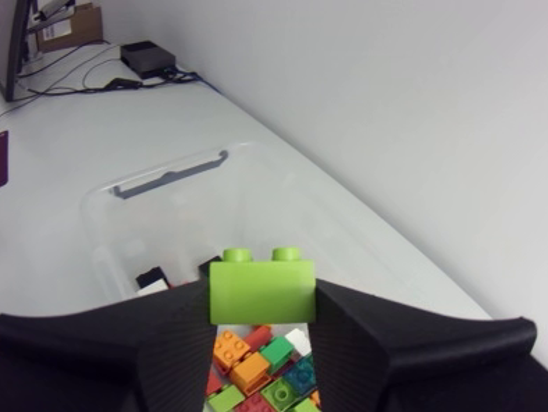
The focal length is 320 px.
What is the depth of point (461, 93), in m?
0.35
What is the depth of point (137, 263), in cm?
31.6
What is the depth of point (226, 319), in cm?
9.1
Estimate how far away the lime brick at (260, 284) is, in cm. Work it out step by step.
Physical size ≈ 2.0 cm
Edges: (260, 260), (260, 325)
Size in pixels = 325 − 260 = 65 px
Depth = focal length × physical size / size in pixels = 320 × 2.0 / 65 = 9.8 cm
